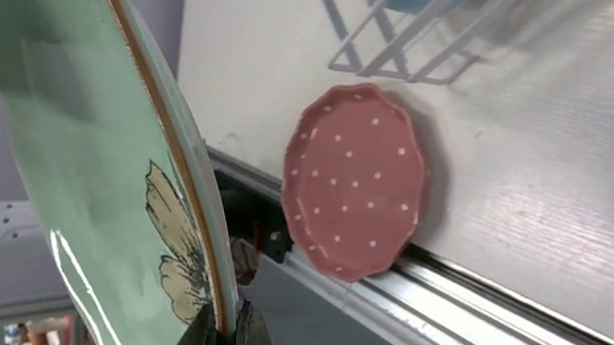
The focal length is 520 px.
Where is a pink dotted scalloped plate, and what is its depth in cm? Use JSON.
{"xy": [355, 169], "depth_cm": 52.1}
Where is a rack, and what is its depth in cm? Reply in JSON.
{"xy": [428, 46], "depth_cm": 44.8}
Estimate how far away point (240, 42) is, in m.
0.685
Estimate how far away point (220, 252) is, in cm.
11.6
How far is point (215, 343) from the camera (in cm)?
11.0
